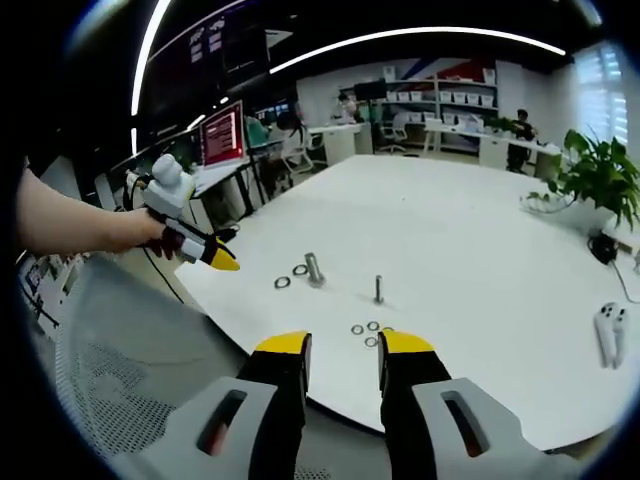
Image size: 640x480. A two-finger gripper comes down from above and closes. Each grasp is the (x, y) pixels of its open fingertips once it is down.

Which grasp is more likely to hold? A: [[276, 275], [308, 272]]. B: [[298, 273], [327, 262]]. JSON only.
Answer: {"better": "B", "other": "finger_hits_object"}

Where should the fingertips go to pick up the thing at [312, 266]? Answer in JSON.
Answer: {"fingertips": [[304, 275], [321, 261]]}

